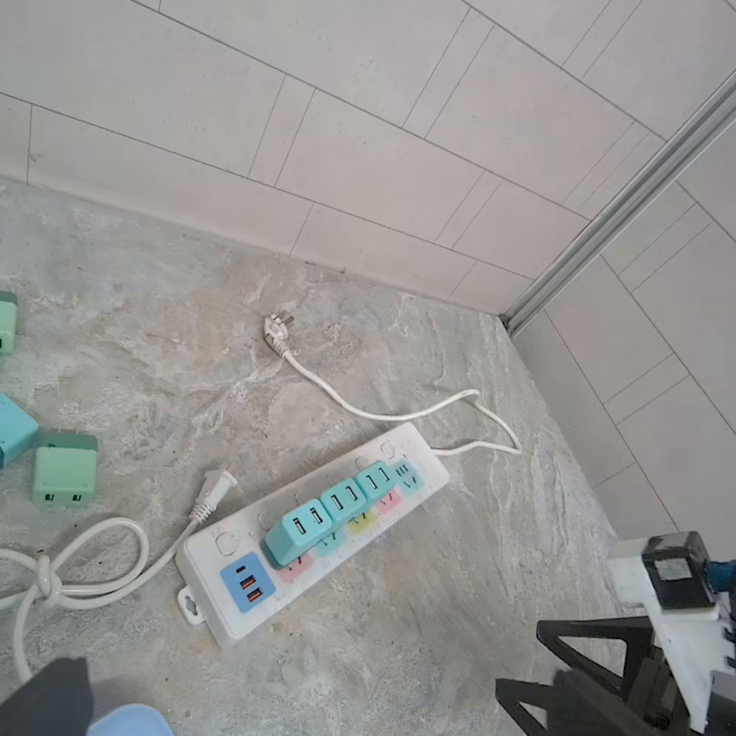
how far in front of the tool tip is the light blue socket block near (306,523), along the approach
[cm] 22.5 centimeters
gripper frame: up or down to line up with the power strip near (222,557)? Down
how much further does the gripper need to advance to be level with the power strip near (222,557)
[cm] 21.6 centimeters
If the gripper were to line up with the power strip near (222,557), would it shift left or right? Left
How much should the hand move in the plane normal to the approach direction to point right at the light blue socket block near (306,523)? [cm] Left: 1.3 centimeters; down: 16.1 centimeters
